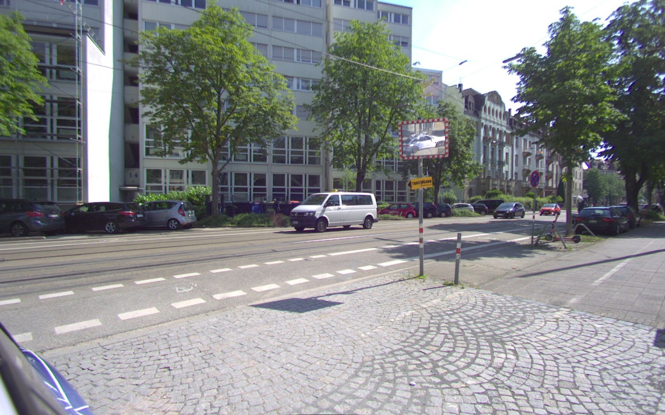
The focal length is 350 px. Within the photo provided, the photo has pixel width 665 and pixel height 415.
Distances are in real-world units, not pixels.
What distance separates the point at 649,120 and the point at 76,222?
3354 cm

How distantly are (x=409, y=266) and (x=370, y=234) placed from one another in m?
7.90

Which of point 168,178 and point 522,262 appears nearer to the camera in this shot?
point 522,262

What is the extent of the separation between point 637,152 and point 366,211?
62.1 ft

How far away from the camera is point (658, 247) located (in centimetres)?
1177

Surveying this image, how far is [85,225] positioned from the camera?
16.1 metres

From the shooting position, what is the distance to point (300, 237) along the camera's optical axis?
1526 centimetres

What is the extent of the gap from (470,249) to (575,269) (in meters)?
4.28

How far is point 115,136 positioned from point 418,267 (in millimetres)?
27715

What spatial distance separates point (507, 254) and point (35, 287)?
11.6m

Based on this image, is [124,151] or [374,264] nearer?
[374,264]

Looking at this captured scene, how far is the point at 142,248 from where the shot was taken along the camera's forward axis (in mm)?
11440

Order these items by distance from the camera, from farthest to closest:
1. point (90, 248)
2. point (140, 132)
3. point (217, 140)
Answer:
point (140, 132) > point (217, 140) > point (90, 248)

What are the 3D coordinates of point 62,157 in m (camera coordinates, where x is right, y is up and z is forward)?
(-16.67, 3.01, 21.74)

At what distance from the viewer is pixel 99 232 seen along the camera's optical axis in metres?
16.1

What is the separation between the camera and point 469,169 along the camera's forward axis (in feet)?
130

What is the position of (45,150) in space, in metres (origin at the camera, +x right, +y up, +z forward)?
(-17.52, 3.36, 21.50)

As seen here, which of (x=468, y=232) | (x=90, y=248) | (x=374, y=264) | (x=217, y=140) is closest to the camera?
(x=374, y=264)

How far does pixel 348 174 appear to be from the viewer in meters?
37.1

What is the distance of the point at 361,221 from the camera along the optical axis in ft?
60.3

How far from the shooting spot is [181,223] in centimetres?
1809

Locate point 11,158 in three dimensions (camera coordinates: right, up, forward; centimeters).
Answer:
(-1928, 286, 2109)

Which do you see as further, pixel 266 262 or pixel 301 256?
pixel 301 256
